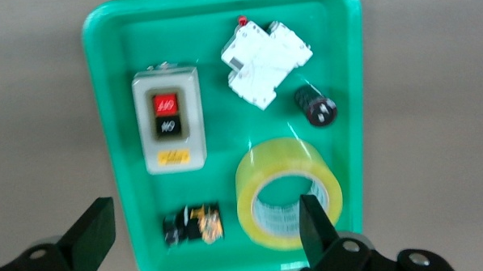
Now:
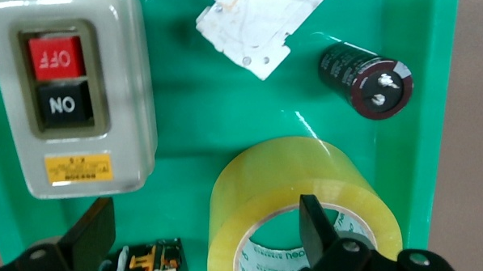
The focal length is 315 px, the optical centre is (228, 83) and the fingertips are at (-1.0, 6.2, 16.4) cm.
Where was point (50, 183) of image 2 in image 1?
[159, 165]
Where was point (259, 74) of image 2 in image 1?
[261, 107]
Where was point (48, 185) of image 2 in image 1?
[158, 167]
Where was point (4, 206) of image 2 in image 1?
[127, 181]
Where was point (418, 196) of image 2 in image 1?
[352, 170]
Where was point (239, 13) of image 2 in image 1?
[250, 77]
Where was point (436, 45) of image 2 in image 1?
[353, 87]
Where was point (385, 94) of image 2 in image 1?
[324, 116]
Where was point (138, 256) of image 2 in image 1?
[195, 209]
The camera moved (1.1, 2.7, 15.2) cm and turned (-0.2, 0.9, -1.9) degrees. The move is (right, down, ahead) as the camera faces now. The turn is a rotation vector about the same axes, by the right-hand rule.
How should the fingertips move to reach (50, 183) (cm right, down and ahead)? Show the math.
Same point in image 1: (159, 165)
Lens distortion: small
Corrected for the turn = (159, 165) rotated by (0.2, -0.9, 1.9) degrees = (151, 162)
Disparity in x = 151 - 50 = 101 px
Pixels from centre = 151 - 228 = -77 px
Depth = (focal length × move right - pixels from centre × move ahead) / disparity = (315 × 1.1 - (-77) × 15.2) / 101 = (346.5 - (-1170.4)) / 101 = 1516.9 / 101 = 15.0 cm
Right of the camera = (x - centre x) × depth / focal length = (50 - 228) × 15.0 / 315 = -8.5 cm
Down from the camera = (y - centre y) × depth / focal length = (183 - 83) × 15.0 / 315 = 4.8 cm
From the fingertips = (right, down, depth) - fingertips = (-8.5, 4.8, 15.0) - (-1.0, 6.2, 16.4) = (-7.5, -1.4, -1.4) cm
Between the fingers? no
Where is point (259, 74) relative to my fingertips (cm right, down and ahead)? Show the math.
Same point in image 1: (261, 107)
Lens distortion: small
Corrected for the turn = (261, 107) rotated by (0.2, -0.9, 1.9) degrees = (255, 107)
Disparity in y = 107 - 74 = 33 px
Pixels from centre = 107 - 83 = 24 px
Depth = (focal length × move down - pixels from centre × move ahead) / disparity = (315 × 2.7 - 24 × 15.2) / 33 = (850.5 - 364.8) / 33 = 485.7 / 33 = 14.7 cm
Right of the camera = (x - centre x) × depth / focal length = (259 - 228) × 14.7 / 315 = 1.4 cm
Down from the camera = (y - centre y) × depth / focal length = (74 - 83) × 14.7 / 315 = -0.4 cm
From the fingertips = (right, down, depth) - fingertips = (1.4, -0.4, 14.7) - (-1.0, 6.2, 16.4) = (2.4, -6.6, -1.7) cm
Between the fingers? no
